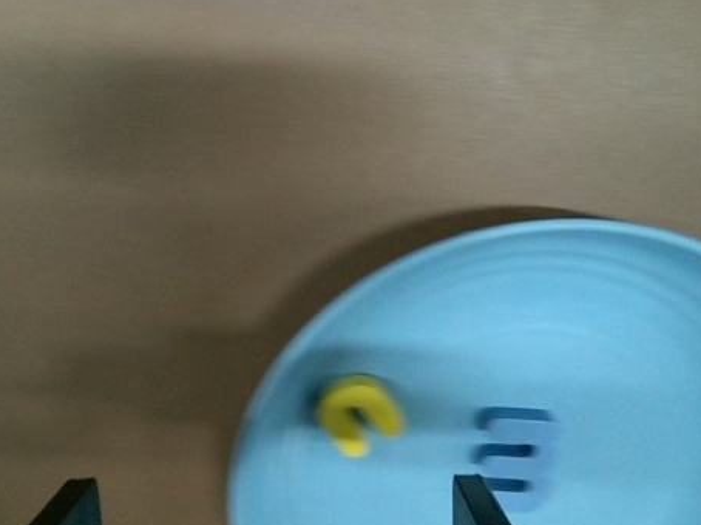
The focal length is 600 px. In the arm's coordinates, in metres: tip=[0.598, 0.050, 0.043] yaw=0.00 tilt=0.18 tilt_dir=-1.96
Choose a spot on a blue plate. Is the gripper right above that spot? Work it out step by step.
Blue plate: pixel (644, 355)
Where the gripper would land: (289, 421)
Gap right in the image ≈ 0.116 m
Gap up in the image ≈ 0.020 m
Image right, in the arm's axes = (cos(yaw), sin(yaw)) = (cos(0.00), sin(0.00)) = (1.000, 0.000)
Image up, in the arm's axes = (-sin(yaw), cos(yaw)) = (0.000, 1.000)
Move = gap right × image right + gap up × image up = 0.116 × (1.000, 0.000) + 0.020 × (0.000, 1.000) = (0.116, 0.020) m
Target = tip + move = (0.598, 0.050) + (0.116, 0.020) = (0.714, 0.070) m
Distance to move = √(0.116² + 0.020²) = 0.118 m
Lined up (within 0.02 m)? 0.118 ≥ 0.02, so no
